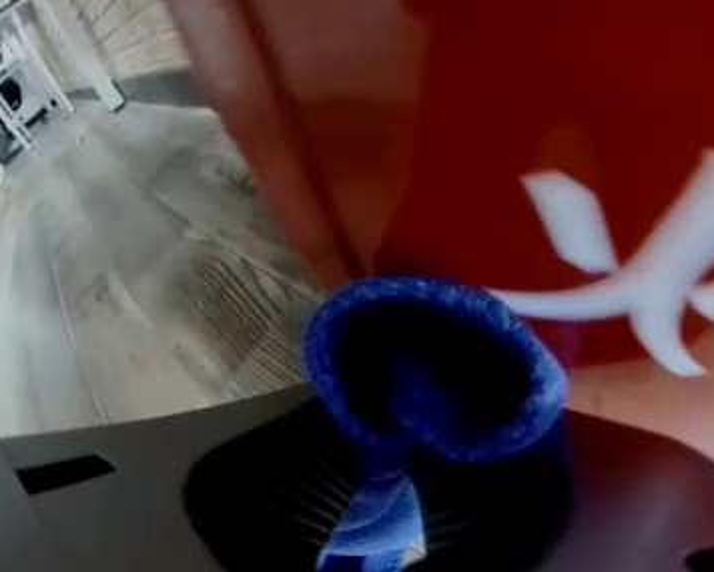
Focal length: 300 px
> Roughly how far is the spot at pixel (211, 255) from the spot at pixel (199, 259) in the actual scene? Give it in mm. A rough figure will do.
15 mm.
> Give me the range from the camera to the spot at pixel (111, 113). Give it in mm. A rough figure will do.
815 mm.
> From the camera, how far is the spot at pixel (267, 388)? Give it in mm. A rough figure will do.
212 mm.
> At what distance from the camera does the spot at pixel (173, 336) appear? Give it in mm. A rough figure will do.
258 mm.
